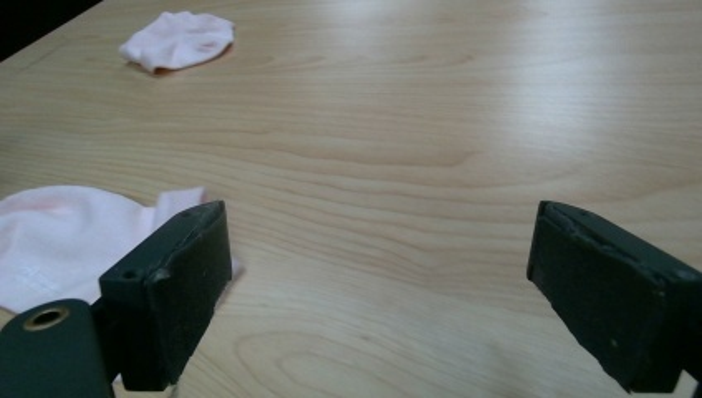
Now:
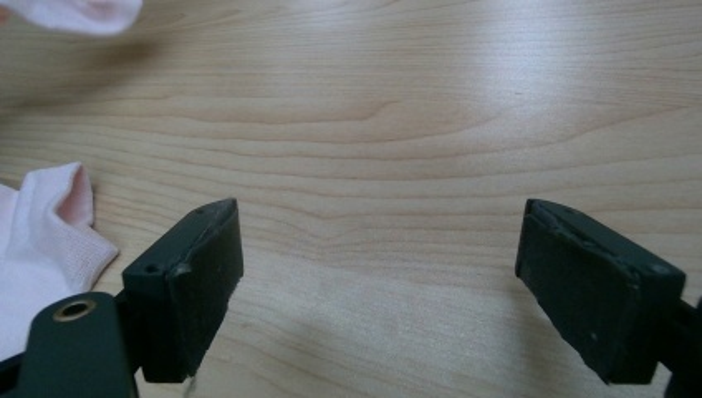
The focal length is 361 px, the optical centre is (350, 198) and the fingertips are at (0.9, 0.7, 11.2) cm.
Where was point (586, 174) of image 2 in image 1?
[660, 229]
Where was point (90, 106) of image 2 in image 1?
[197, 136]
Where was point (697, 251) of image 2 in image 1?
out of view
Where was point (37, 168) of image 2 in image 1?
[167, 189]
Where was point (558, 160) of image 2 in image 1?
[634, 214]
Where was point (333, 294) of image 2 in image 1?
[439, 316]
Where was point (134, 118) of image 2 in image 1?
[239, 149]
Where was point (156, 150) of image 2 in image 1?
[263, 179]
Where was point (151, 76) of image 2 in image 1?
[250, 112]
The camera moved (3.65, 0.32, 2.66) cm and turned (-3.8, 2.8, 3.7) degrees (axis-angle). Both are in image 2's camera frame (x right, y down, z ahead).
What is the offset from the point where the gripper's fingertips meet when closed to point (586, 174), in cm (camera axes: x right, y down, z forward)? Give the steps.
In image 1: (660, 229)
Lens distortion: small
Corrected for the turn = (660, 229) rotated by (3.8, -2.8, -3.7) degrees = (631, 186)
Shift in x = 631 - 586 = 45 px
Pixels from centre = 631 - 350 = 281 px
Depth = (focal length * move right - pixels from centre * move ahead) / shift = (361 * 3.65 - 281 * 2.66) / 45 = (1317.65 - 747.46) / 45 = 570.19 / 45 = 12.7 cm
Right of the camera = (x - centre x) * depth / focal length = (586 - 350) * 12.7 / 361 = 8.3 cm
Down from the camera = (y - centre y) * depth / focal length = (174 - 198) * 12.7 / 361 = -0.8 cm
From the fingertips = (right, down, depth) - fingertips = (8.3, -0.8, 12.7) - (0.9, 0.7, 11.2) = (7.4, -1.5, 1.5) cm
Is that point where the fingertips would close? no
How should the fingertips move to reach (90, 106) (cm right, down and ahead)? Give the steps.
In image 1: (197, 136)
Lens distortion: small
Corrected for the turn = (197, 136) rotated by (3.8, -2.8, -3.7) degrees = (169, 120)
Shift in x = 169 - 90 = 79 px
Pixels from centre = 169 - 350 = -181 px
Depth = (focal length * move right - pixels from centre * move ahead) / shift = (361 * 3.65 - (-181) * 2.66) / 79 = (1317.65 - (-481.46)) / 79 = 1799.11 / 79 = 22.8 cm
Right of the camera: about -16.6 cm
Down from the camera: about -5.8 cm
From the fingertips = (right, down, depth) - fingertips = (-16.6, -5.8, 22.8) - (0.9, 0.7, 11.2) = (-17.5, -6.5, 11.6) cm
Is that point where the fingertips would close? no
